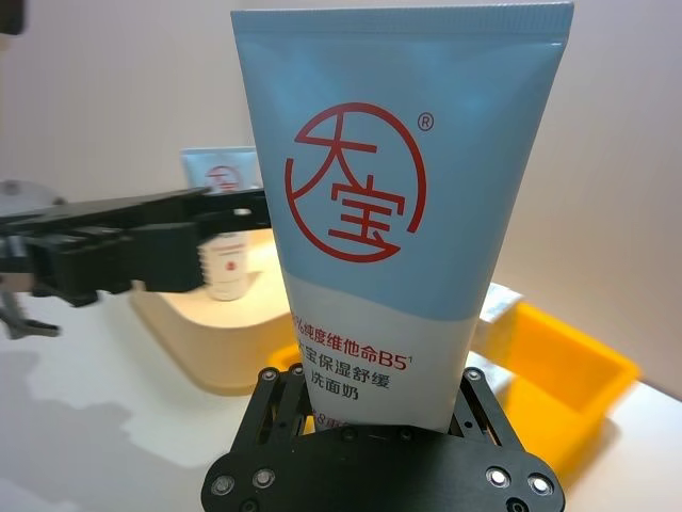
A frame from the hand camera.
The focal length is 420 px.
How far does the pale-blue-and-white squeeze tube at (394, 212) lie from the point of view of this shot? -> ~0.090 meters
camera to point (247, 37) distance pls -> ~0.084 meters
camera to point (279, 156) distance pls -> ~0.092 meters
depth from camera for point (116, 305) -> ~0.477 meters
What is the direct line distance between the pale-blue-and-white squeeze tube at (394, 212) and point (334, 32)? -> ~0.037 meters
